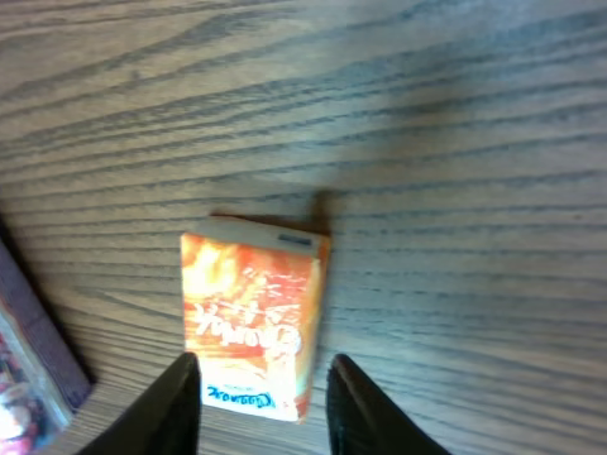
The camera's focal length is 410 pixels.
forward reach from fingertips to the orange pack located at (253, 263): 3.9 cm
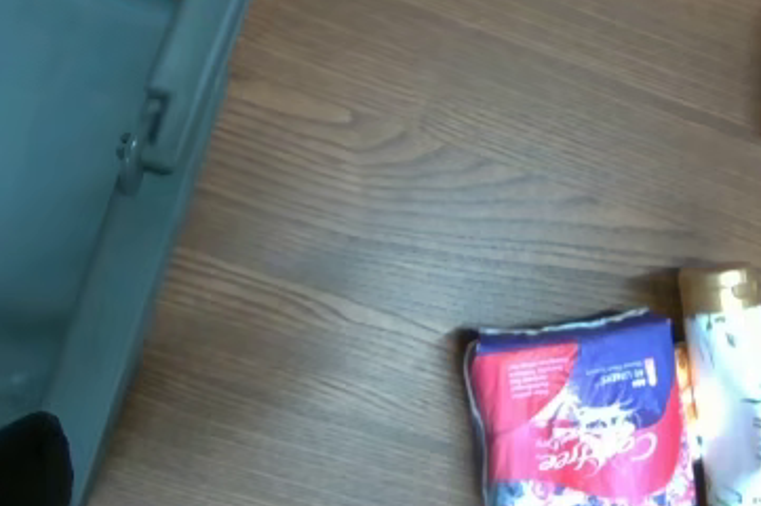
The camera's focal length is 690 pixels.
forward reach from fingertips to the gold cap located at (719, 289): 30.2 cm
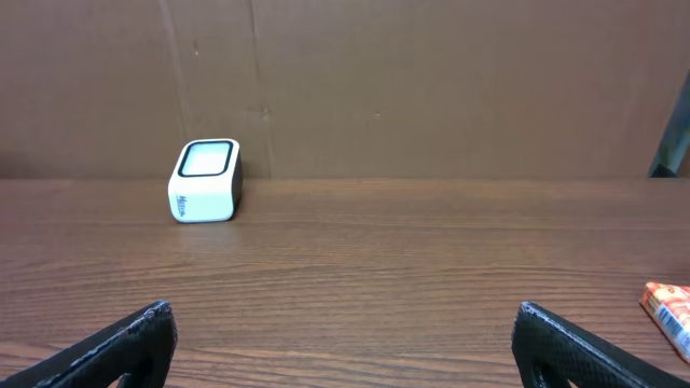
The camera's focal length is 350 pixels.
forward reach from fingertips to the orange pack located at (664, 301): 17.4 cm
